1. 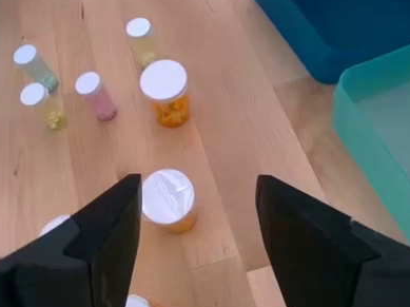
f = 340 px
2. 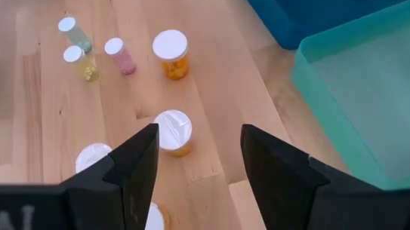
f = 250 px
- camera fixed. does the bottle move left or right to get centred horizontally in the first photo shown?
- right
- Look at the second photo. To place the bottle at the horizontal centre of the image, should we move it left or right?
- right
